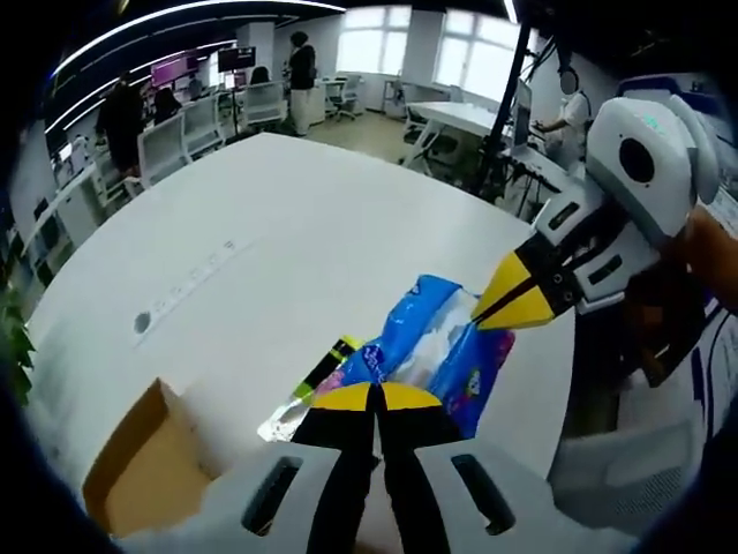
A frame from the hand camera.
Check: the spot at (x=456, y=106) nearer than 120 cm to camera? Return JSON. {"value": false}
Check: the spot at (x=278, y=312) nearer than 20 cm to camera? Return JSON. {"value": false}
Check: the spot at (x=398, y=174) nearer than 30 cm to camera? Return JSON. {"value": false}
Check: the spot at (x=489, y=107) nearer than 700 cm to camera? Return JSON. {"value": true}
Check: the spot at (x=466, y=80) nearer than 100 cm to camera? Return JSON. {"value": false}
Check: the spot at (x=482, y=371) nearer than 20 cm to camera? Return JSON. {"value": true}
